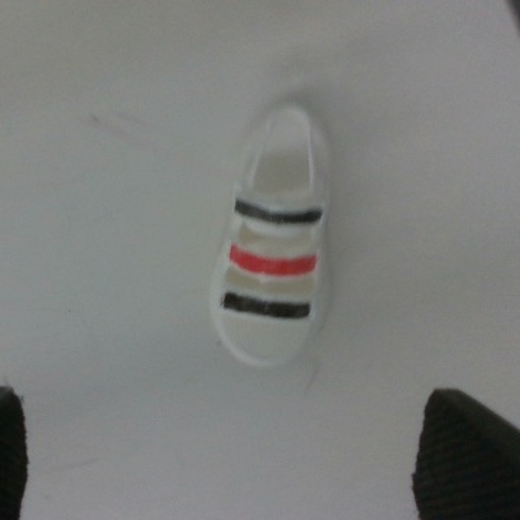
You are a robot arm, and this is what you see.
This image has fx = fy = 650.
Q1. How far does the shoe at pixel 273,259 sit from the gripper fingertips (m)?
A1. 0.183

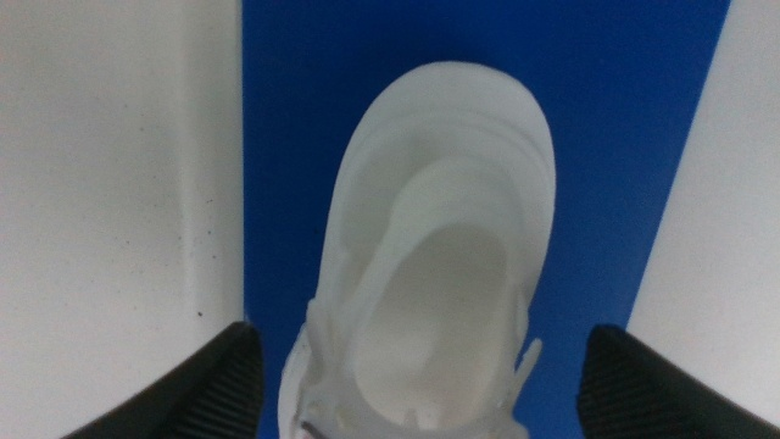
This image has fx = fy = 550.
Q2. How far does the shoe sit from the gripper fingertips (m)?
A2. 0.029

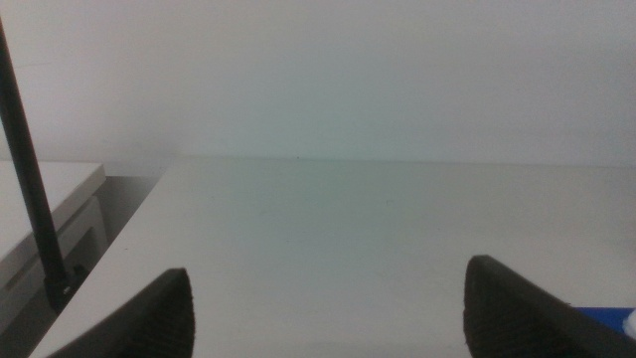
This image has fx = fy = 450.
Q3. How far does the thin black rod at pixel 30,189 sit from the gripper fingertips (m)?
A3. 0.419

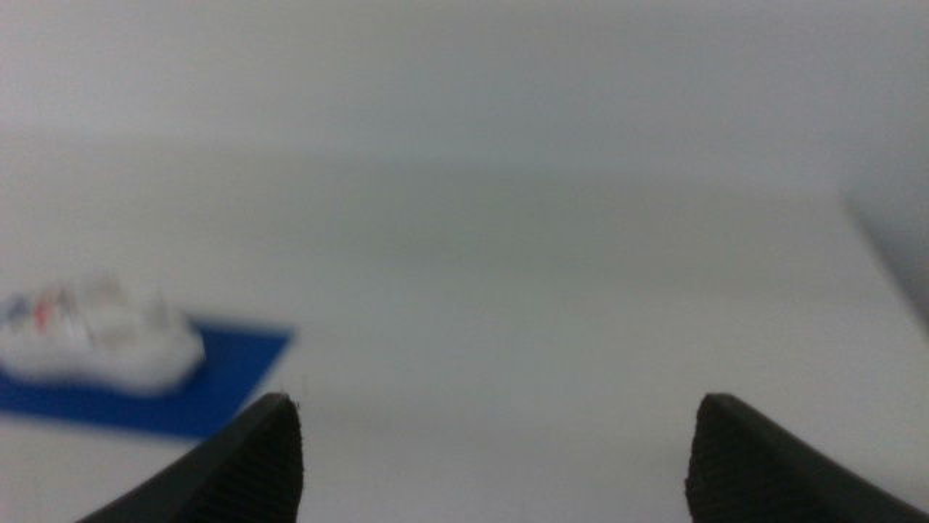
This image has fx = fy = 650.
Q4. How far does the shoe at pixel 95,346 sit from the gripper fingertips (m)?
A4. 0.320

